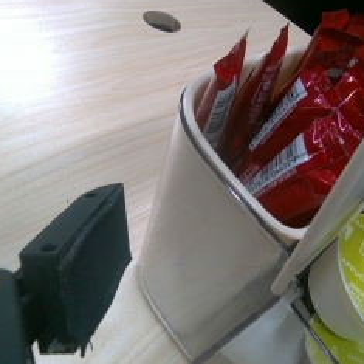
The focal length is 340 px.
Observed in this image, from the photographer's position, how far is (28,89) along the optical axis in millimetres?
299

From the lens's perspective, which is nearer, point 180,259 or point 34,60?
point 180,259

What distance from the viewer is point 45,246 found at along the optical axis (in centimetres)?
6.8

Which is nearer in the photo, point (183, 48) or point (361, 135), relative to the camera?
point (361, 135)

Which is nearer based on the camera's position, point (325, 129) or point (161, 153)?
point (325, 129)

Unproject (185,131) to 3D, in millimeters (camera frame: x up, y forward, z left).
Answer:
(17, 113, -1)

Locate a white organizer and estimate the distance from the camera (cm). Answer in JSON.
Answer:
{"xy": [198, 251], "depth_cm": 13.6}

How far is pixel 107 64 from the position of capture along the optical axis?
0.347 metres

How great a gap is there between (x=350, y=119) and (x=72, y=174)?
19.8 cm

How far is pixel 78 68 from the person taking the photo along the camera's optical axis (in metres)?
0.332

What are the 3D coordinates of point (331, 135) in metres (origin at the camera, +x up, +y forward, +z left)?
(0.015, 0.104, -0.049)

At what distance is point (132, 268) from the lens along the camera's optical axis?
221 millimetres

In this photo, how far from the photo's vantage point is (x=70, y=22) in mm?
377

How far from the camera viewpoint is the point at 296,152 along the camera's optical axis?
0.109 m

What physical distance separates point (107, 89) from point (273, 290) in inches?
10.69

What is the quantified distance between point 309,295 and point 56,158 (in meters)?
0.202

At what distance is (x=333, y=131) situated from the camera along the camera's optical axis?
10.5 cm

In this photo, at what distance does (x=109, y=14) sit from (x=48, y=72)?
5.43 inches
